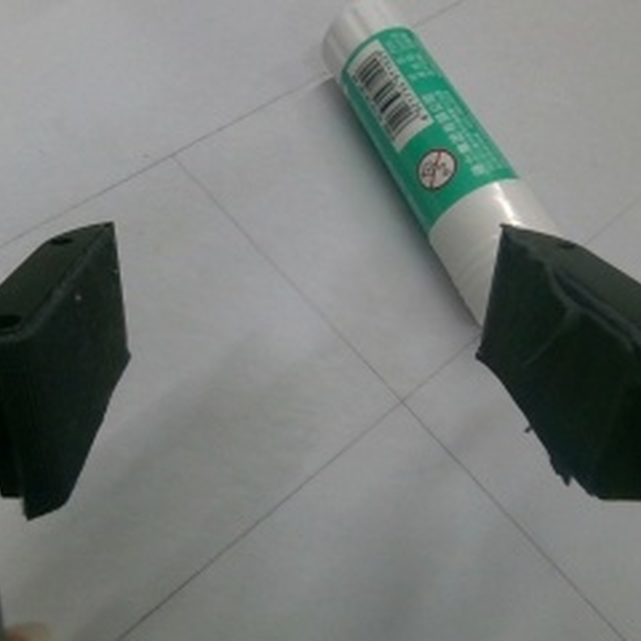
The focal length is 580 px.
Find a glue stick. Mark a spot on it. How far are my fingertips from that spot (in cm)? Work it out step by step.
Where the fingertips would meet: at (292, 295), depth ≈ 10.8 cm
Glue stick: at (468, 196), depth ≈ 13.3 cm
Forward = object depth - fingertip depth = 13.3 - 10.8 = 2.5 cm
Right of the fingertips ≈ 4.2 cm
Down from the fingertips ≈ -2.4 cm
Total distance = √(forward² + right² + down²) = √(2.5² + 4.2² + (-2.4)²) = 5.4 cm
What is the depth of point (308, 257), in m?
0.15
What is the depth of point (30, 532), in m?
0.12
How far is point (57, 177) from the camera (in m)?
0.16
